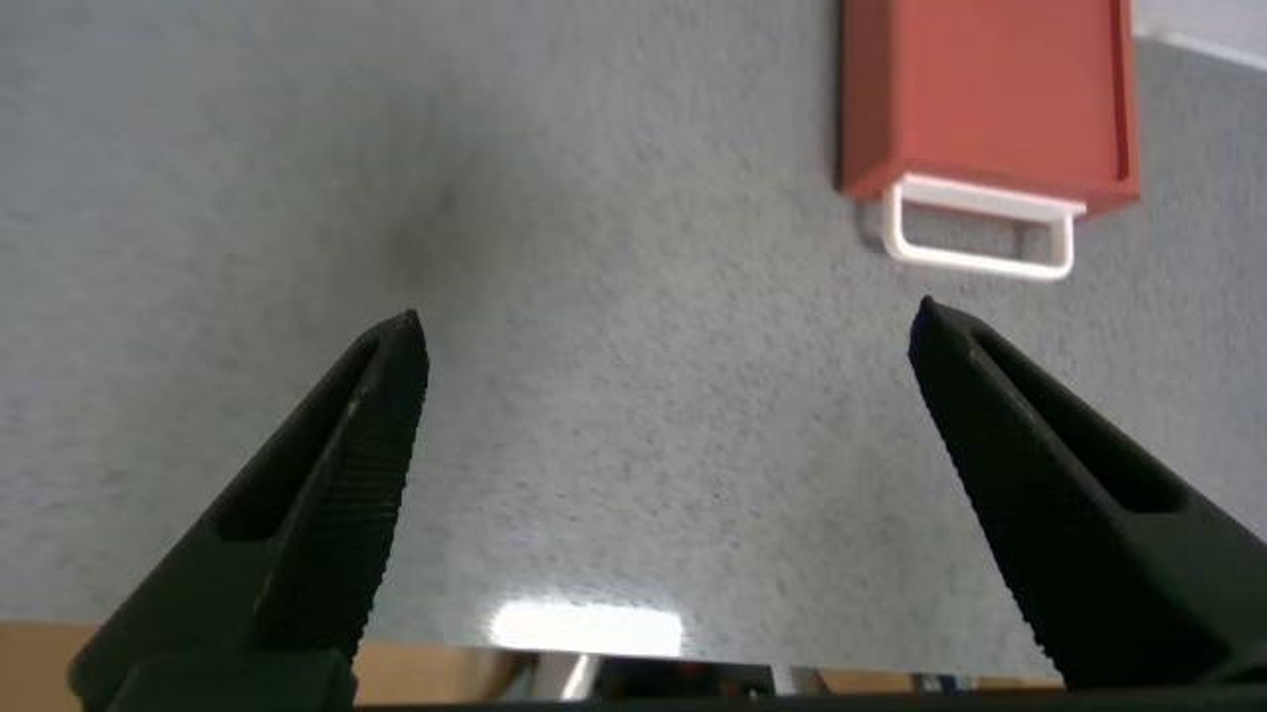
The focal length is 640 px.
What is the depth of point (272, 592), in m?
0.066
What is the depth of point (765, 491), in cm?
44.7
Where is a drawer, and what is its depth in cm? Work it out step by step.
Pixel: (988, 97)
Opposite edges: (838, 141), (1137, 141)
Span in pixels = 1137 − 838 = 299 px
Physical span ≈ 20.8 cm
Depth = focal length × physical span ÷ span in pixels = 640 × 20.8 ÷ 299 = 44.5 cm
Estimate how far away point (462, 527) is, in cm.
40.5
